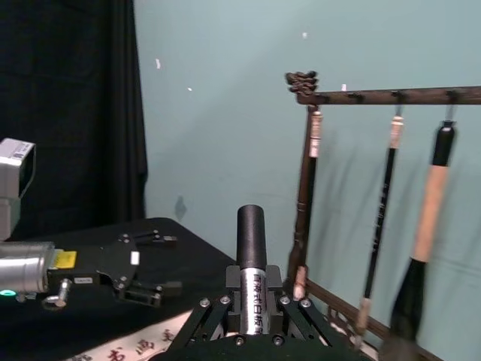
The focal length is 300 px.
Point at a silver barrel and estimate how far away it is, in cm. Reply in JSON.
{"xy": [25, 261], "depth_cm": 32.0}
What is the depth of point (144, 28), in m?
0.89
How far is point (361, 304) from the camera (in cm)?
30.4
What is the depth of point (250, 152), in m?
0.60
